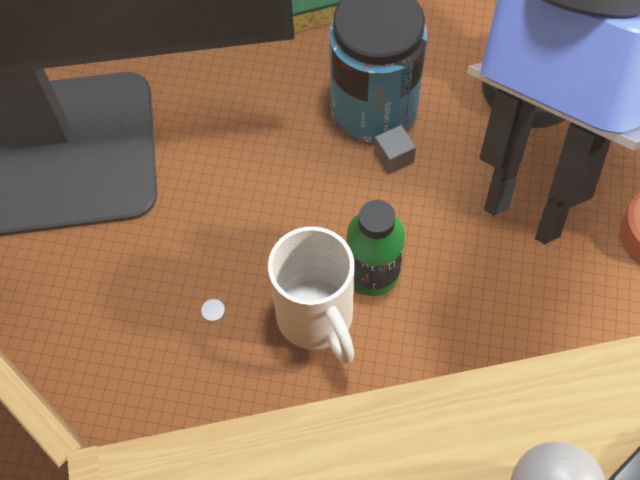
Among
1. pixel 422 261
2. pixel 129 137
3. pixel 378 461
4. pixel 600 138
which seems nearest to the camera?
pixel 378 461

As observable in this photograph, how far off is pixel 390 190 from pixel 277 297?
0.646ft

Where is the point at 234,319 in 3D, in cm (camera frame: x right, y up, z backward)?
(-7.7, -7.1, -84.3)

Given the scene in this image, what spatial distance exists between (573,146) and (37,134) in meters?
0.552

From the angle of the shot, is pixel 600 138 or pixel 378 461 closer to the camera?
pixel 378 461

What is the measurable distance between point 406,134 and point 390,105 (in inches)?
1.63

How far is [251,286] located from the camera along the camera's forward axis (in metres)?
0.858

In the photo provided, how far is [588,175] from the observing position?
551mm

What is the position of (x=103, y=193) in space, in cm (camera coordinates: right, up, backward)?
(-20.6, 4.4, -89.4)

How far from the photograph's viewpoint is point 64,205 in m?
0.888

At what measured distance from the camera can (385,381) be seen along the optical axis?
814mm

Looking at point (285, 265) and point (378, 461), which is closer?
point (378, 461)

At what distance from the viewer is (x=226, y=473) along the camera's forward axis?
0.456m

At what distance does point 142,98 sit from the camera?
37.10 inches

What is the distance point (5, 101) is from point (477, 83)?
1.503 feet

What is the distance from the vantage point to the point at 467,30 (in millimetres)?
985

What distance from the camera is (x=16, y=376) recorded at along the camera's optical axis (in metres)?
0.481

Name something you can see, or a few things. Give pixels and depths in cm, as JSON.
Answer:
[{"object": "coin", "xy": [213, 310], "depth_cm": 84.5}, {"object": "mug", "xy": [313, 278], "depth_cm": 85.2}]
